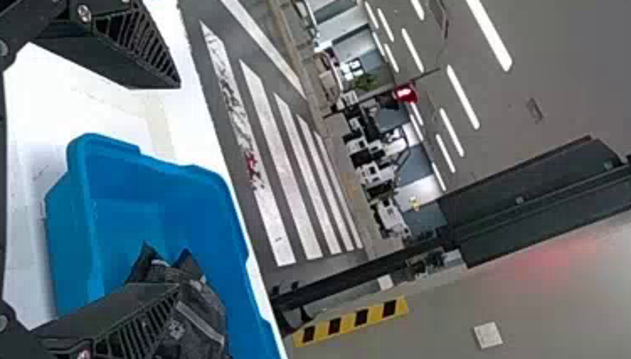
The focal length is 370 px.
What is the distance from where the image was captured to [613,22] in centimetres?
249.1

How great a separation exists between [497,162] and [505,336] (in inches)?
180.59

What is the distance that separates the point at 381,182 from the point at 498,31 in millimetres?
4331

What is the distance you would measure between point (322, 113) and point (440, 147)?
268.0 centimetres

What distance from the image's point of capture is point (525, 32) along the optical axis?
11.870 feet

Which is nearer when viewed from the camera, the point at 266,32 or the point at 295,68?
the point at 266,32

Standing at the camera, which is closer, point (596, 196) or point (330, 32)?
point (596, 196)

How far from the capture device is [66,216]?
0.947 ft

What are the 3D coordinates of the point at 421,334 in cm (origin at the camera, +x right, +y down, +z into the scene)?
(64.8, 94.9, 222.3)

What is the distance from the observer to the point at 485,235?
61.90 inches

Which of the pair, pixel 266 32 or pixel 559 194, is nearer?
pixel 559 194

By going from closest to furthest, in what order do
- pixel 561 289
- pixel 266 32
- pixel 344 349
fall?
pixel 561 289, pixel 344 349, pixel 266 32

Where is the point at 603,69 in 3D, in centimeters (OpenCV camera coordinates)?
(216.1, -82.3, 275.3)

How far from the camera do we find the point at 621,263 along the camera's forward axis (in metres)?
1.986

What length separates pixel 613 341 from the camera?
1.946m

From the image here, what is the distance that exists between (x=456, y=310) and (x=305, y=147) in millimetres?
3503

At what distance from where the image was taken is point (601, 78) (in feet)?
9.200

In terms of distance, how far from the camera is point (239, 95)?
3.478 m

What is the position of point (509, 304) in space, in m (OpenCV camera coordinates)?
(1.124, 0.725, 2.112)

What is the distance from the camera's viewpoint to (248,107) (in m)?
3.559

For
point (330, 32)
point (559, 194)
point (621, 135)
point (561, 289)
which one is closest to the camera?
point (559, 194)

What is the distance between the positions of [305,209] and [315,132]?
2.994 m

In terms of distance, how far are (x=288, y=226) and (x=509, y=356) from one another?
6.295 feet
